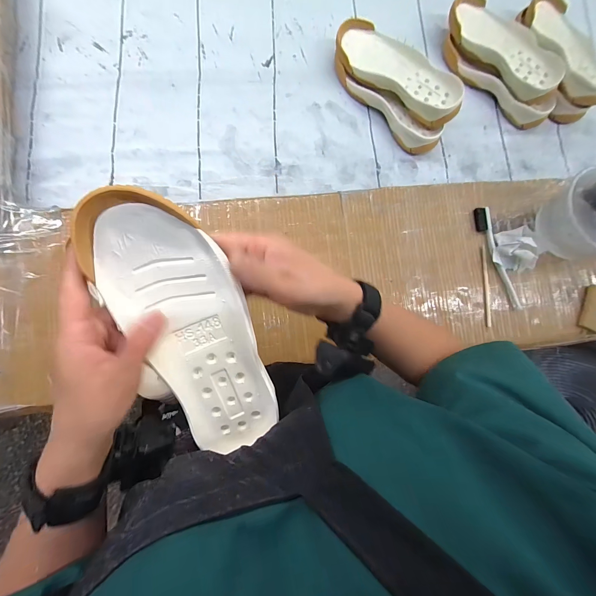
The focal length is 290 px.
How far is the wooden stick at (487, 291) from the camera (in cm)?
45.0
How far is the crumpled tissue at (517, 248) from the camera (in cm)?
44.3
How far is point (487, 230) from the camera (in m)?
0.445
